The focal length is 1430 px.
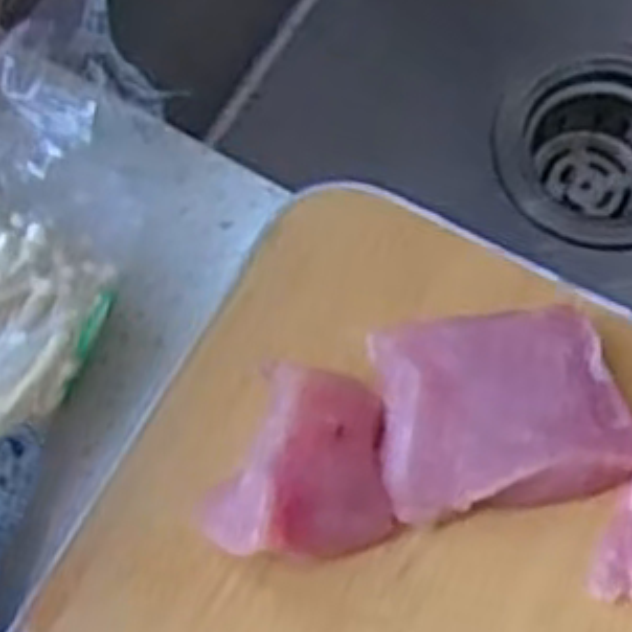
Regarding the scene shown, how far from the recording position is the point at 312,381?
1.306 feet

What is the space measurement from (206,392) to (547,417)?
3.82 inches

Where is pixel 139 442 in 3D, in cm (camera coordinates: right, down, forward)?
(-5.1, 3.6, 40.8)

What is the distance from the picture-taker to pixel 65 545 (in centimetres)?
39.5

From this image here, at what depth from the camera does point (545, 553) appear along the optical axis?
393mm

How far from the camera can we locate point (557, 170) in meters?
0.750

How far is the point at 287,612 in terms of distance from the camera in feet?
1.274

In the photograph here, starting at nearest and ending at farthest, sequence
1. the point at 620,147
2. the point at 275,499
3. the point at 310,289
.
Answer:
the point at 275,499 < the point at 310,289 < the point at 620,147

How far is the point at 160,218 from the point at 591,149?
35.7cm

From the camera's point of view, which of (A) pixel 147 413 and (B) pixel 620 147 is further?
(B) pixel 620 147

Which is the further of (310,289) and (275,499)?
(310,289)

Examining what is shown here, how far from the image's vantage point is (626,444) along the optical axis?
0.389 meters

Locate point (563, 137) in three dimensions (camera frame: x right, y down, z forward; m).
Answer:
(0.127, -0.092, 0.748)

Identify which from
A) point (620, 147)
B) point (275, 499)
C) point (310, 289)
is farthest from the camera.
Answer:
point (620, 147)

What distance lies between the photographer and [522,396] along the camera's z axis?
1.286ft

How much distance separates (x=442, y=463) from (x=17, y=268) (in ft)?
0.427

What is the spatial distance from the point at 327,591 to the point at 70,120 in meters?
0.153

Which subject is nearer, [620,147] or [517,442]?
[517,442]

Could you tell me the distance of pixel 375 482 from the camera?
1.281 ft

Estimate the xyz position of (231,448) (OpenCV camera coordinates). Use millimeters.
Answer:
(-24, 38, 406)

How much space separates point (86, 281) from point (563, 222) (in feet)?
1.090

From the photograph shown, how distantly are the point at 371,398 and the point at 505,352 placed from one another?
0.128ft

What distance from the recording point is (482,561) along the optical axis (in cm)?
39.2
